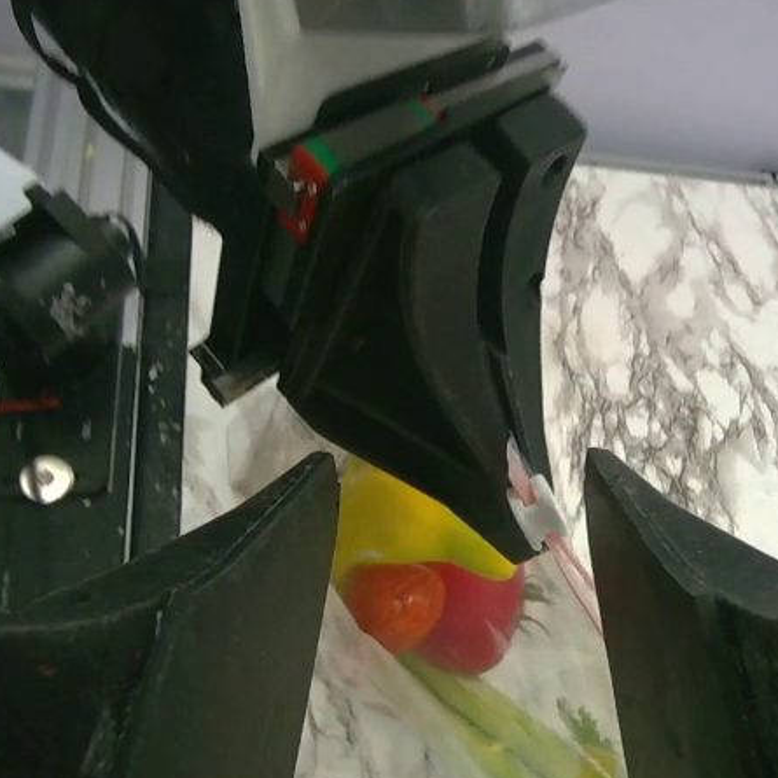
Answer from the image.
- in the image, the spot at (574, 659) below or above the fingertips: Below.
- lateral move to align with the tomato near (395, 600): Left 2.9 centimetres.
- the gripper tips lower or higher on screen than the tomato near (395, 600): Higher.
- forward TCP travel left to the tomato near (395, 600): 2.2 centimetres.
